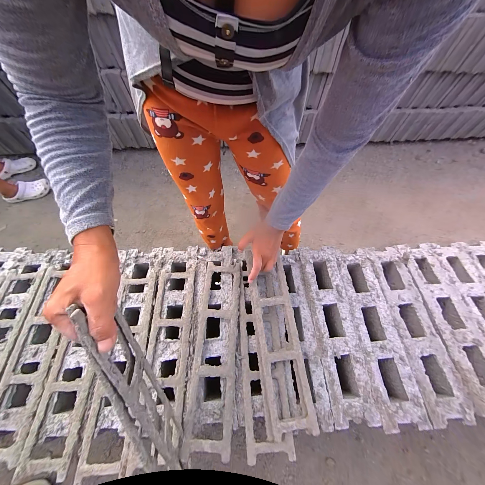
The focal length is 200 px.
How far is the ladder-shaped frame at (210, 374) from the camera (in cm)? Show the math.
Edge pixels: (223, 265), (205, 452)
Actual span ≈ 42.1 cm
Span in pixels = √((223 − 205)² + (452 − 265)²) = 188 px
Distance = focal length × actual span ÷ span in pixels = 200 × 42.1 ÷ 188 = 44.8 cm
